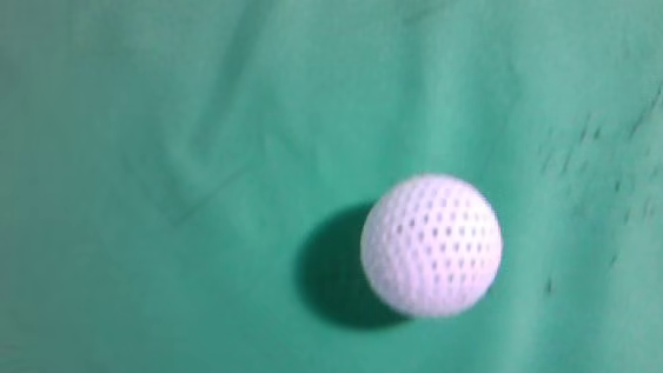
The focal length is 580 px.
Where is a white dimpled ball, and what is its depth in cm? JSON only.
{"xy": [432, 244], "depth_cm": 14.9}
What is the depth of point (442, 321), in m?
0.191
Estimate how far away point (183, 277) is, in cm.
19.4
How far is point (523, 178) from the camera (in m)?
0.191
